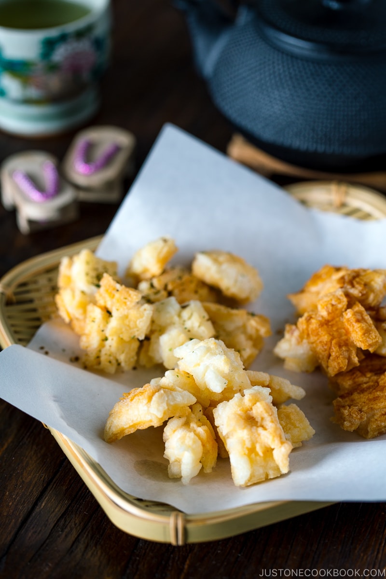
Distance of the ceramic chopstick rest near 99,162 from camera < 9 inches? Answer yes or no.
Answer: no
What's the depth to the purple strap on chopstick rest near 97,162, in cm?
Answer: 50.0 centimeters.
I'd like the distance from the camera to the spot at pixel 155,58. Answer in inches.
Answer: 24.2 inches or so.
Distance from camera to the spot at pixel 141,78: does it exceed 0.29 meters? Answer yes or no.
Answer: yes
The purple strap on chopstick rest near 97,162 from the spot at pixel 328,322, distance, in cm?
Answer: My estimate is 16.1 centimeters.
